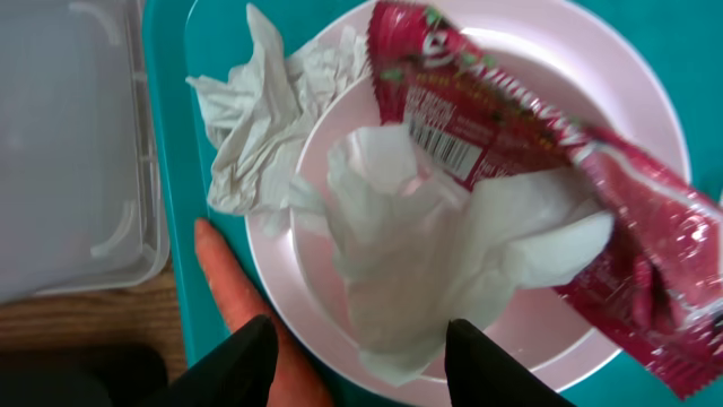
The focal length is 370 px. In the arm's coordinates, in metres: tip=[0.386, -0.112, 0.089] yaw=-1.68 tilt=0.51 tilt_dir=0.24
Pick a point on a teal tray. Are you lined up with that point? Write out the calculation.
Teal tray: pixel (197, 40)
Spot straight below the gripper: (378, 300)
Offset right in the image ≈ -0.110 m
Offset up in the image ≈ 0.127 m
Image right, in the arm's axes = (cos(yaw), sin(yaw)) = (cos(-1.68), sin(-1.68)) = (-0.109, -0.994)
Image up, in the arm's axes = (-sin(yaw), cos(yaw)) = (0.994, -0.109)
Move = offset right × image right + offset up × image up = -0.110 × (-0.109, -0.994) + 0.127 × (0.994, -0.109) = (0.138, 0.095) m
Goal = tip + move = (0.386, -0.112) + (0.138, 0.095) = (0.524, -0.017) m
Length of the move = √(0.138² + 0.095²) = 0.168 m
Lined up (within 0.02 m)? 0.168 ≥ 0.02, so no
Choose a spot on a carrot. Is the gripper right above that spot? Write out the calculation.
Carrot: pixel (297, 390)
Spot straight below the gripper: (378, 300)
Offset right in the image ≈ -0.042 m
Offset up in the image ≈ -0.052 m
Image right, in the arm's axes = (cos(yaw), sin(yaw)) = (cos(-1.68), sin(-1.68)) = (-0.109, -0.994)
Image up, in the arm's axes = (-sin(yaw), cos(yaw)) = (0.994, -0.109)
Move = offset right × image right + offset up × image up = -0.042 × (-0.109, -0.994) + (-0.052) × (0.994, -0.109) = (-0.047, 0.047) m
Goal = tip + move = (0.386, -0.112) + (-0.047, 0.047) = (0.339, -0.065) m
Length of the move = √((-0.047)² + 0.047²) = 0.066 m
Lined up (within 0.02 m)? 0.066 ≥ 0.02, so no
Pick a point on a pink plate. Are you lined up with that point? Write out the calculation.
Pink plate: pixel (603, 89)
Spot straight below the gripper: (378, 300)
Offset right in the image ≈ 0.088 m
Offset up in the image ≈ 0.083 m
Image right, in the arm's axes = (cos(yaw), sin(yaw)) = (cos(-1.68), sin(-1.68)) = (-0.109, -0.994)
Image up, in the arm's axes = (-sin(yaw), cos(yaw)) = (0.994, -0.109)
Move = offset right × image right + offset up × image up = 0.088 × (-0.109, -0.994) + 0.083 × (0.994, -0.109) = (0.073, -0.097) m
Goal = tip + move = (0.386, -0.112) + (0.073, -0.097) = (0.459, -0.209) m
Length of the move = √(0.073² + (-0.097)²) = 0.121 m
Lined up (within 0.02 m)? 0.121 ≥ 0.02, so no
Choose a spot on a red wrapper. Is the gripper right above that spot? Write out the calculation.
Red wrapper: pixel (490, 131)
Spot straight below the gripper: (378, 300)
Offset right in the image ≈ 0.038 m
Offset up in the image ≈ 0.058 m
Image right, in the arm's axes = (cos(yaw), sin(yaw)) = (cos(-1.68), sin(-1.68)) = (-0.109, -0.994)
Image up, in the arm's axes = (-sin(yaw), cos(yaw)) = (0.994, -0.109)
Move = offset right × image right + offset up × image up = 0.038 × (-0.109, -0.994) + 0.058 × (0.994, -0.109) = (0.054, -0.044) m
Goal = tip + move = (0.386, -0.112) + (0.054, -0.044) = (0.440, -0.156) m
Length of the move = √(0.054² + (-0.044)²) = 0.070 m
Lined up (within 0.02 m)? 0.070 ≥ 0.02, so no
